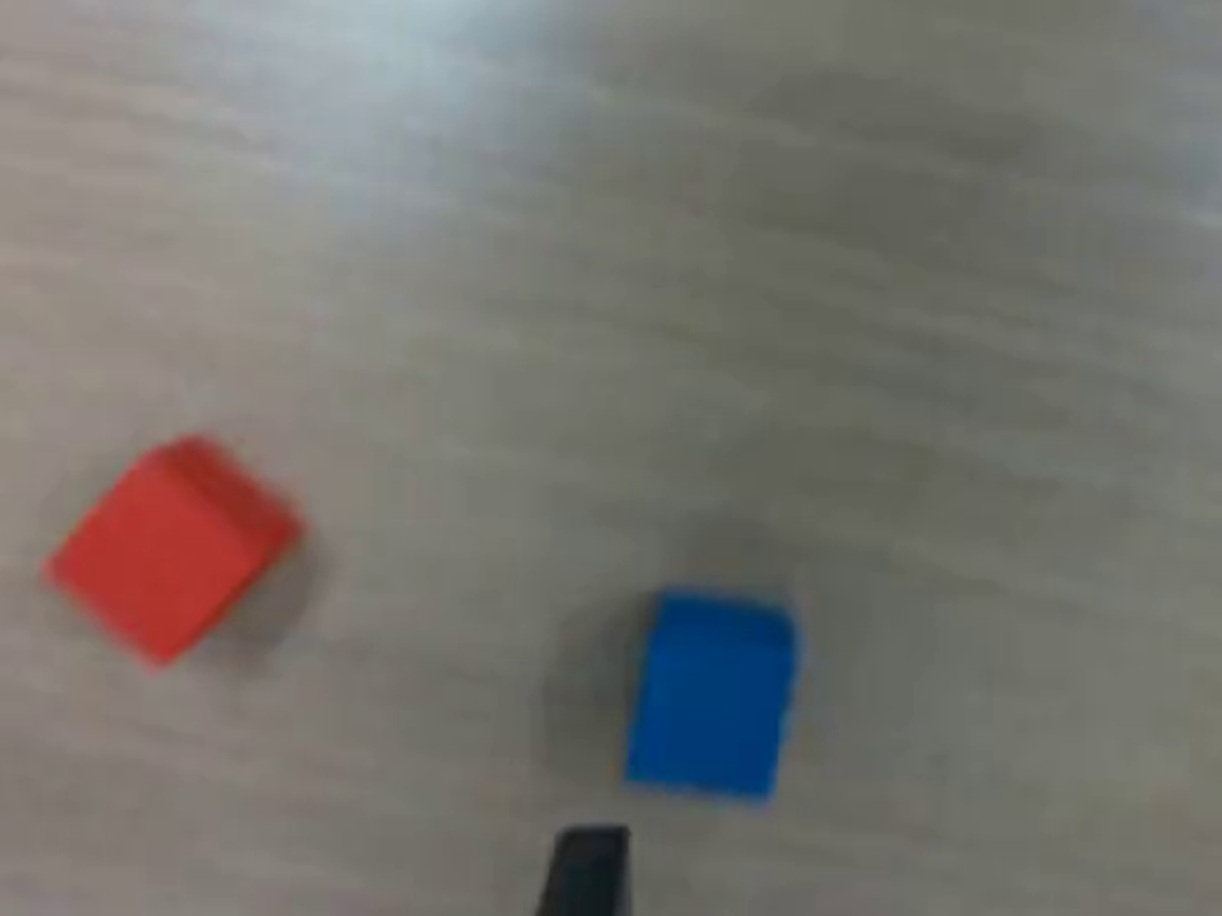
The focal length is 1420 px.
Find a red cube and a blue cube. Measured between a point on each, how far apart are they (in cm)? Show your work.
Red cube: pixel (188, 531), depth ≈ 23.3 cm
Blue cube: pixel (723, 655), depth ≈ 23.7 cm
Gap in the image plane ≈ 8.9 cm
Depth gap = 23.7 - 23.3 = 0.4 cm
Straight-line distance = √(gap in the image plane² + depth gap²) = √(8.9² + 0.4²) = 8.9 cm
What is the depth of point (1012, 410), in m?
0.26
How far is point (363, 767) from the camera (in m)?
0.26
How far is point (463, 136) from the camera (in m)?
0.26
